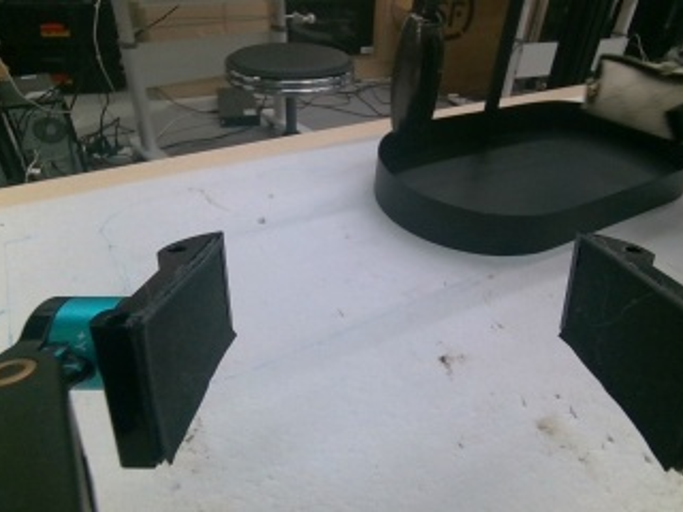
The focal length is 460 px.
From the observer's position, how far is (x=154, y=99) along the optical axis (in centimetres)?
233.0

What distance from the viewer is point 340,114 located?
7.497 ft

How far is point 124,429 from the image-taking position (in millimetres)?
72

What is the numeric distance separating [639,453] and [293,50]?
121.4cm

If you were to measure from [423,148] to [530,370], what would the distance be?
0.769 feet

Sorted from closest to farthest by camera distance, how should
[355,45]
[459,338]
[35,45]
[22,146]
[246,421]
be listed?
[246,421] < [459,338] < [22,146] < [35,45] < [355,45]

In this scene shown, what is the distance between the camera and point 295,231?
0.30 meters

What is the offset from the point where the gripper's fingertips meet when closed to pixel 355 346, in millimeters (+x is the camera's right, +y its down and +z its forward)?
(-7, 36, 111)

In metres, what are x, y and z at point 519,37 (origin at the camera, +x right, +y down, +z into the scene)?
(0.808, -0.991, 2.060)

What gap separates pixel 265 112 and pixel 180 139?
1.285 feet

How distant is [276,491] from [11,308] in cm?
17.0

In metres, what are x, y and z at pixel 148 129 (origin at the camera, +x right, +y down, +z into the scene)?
(-0.686, -0.453, 1.668)

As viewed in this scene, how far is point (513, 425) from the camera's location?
7.50 inches

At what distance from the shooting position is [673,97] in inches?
12.85

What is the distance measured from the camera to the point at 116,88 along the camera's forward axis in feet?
7.85

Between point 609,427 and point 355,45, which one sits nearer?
point 609,427

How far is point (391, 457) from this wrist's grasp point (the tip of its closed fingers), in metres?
0.10

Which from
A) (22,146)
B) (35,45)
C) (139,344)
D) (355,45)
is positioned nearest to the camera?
(139,344)

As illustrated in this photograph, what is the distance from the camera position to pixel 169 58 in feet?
5.26

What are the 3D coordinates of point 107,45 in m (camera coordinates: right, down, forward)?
(-1.132, -1.021, 2.270)

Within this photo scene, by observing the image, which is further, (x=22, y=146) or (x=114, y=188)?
(x=22, y=146)

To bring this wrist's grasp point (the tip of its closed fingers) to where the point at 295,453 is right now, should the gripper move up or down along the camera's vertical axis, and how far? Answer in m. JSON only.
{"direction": "down", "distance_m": 0.068}

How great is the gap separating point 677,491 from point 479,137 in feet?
1.05

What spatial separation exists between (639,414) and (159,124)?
226.6cm

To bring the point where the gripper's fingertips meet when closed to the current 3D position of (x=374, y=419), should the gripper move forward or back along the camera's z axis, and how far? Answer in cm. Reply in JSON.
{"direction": "forward", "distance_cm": 7.8}

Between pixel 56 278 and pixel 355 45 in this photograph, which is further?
pixel 355 45

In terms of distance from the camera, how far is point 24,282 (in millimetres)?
253
